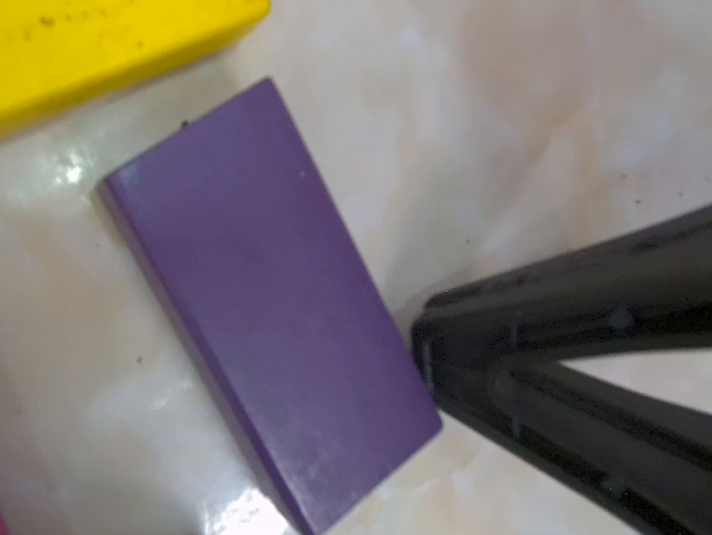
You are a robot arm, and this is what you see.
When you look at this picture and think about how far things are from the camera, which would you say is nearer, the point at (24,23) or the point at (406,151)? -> the point at (24,23)
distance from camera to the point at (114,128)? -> 0.086 meters
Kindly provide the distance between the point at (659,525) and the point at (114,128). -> 0.098 meters
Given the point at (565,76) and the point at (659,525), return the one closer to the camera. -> the point at (659,525)
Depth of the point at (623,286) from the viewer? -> 0.088 meters
